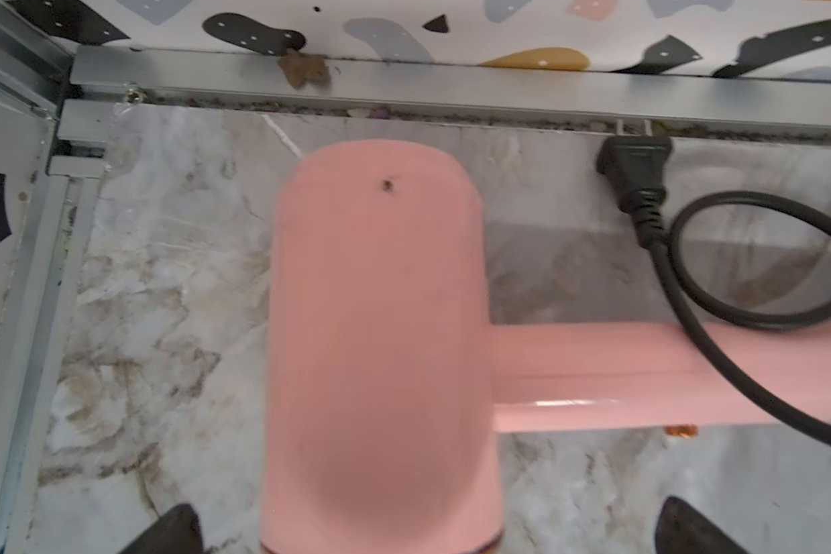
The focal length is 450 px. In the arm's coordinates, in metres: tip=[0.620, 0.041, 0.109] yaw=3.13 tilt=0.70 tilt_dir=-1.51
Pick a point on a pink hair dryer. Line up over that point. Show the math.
Pink hair dryer: pixel (398, 384)
Spot straight below the gripper: (436, 487)
Gap right in the picture ≈ -0.010 m
Gap up in the picture ≈ 0.026 m
Picture right, in the arm's axes = (cos(yaw), sin(yaw)) = (cos(3.13), sin(3.13)) = (-1.000, 0.012)
Picture up, in the arm's axes = (-sin(yaw), cos(yaw)) = (-0.012, -1.000)
Move = gap right × picture right + gap up × picture up = -0.010 × (-1.000, 0.012) + 0.026 × (-0.012, -1.000) = (0.010, -0.026) m
Goal = tip + move = (0.620, 0.041) + (0.010, -0.026) = (0.630, 0.015) m
Distance to move = √(0.010² + (-0.026)²) = 0.028 m
Lined up before the move (within 0.02 m)? 0.028 ≥ 0.02, so no
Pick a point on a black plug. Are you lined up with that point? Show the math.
Black plug: pixel (635, 155)
Spot straight below the gripper: (436, 487)
Gap right in the picture ≈ 0.081 m
Gap up in the picture ≈ 0.110 m
Picture right, in the arm's axes = (cos(yaw), sin(yaw)) = (cos(3.13), sin(3.13)) = (-1.000, 0.012)
Picture up, in the arm's axes = (-sin(yaw), cos(yaw)) = (-0.012, -1.000)
Move = gap right × picture right + gap up × picture up = 0.081 × (-1.000, 0.012) + 0.110 × (-0.012, -1.000) = (-0.082, -0.109) m
Goal = tip + move = (0.620, 0.041) + (-0.082, -0.109) = (0.538, -0.068) m
Distance to move = √((-0.082)² + (-0.109)²) = 0.136 m
Lined up (within 0.02 m)? 0.136 ≥ 0.02, so no
